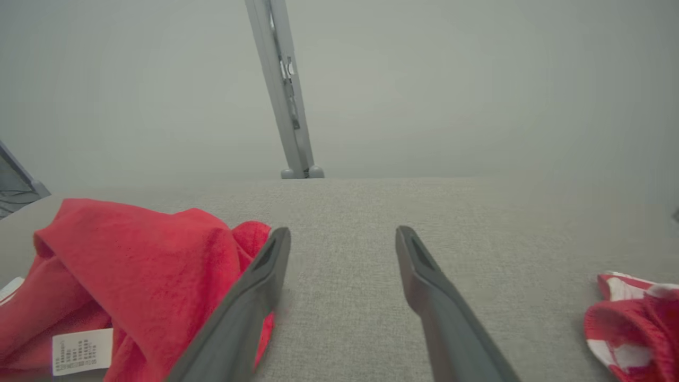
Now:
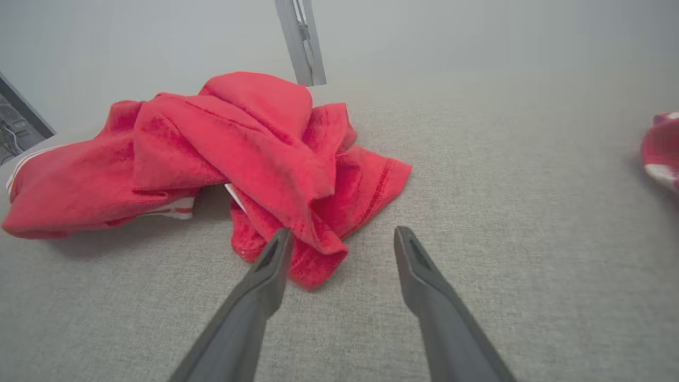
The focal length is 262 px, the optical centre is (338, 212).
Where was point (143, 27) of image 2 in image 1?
[136, 94]
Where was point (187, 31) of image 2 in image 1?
[180, 102]
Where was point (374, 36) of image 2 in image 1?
[358, 122]
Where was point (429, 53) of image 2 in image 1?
[407, 139]
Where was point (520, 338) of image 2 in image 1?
out of view
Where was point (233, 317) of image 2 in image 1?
on the gripper
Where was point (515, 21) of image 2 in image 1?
[483, 119]
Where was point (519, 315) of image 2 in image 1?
out of view
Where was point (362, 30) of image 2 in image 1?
[347, 116]
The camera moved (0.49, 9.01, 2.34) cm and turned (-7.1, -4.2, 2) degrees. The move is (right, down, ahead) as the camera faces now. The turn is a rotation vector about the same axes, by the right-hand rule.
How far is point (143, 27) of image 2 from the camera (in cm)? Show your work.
In image 1: (136, 94)
Lens distortion: too large to triangulate
Depth ≈ 61.5 cm
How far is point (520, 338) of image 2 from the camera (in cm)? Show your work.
In image 1: out of view, so can't triangulate
Depth ≈ 10.7 cm
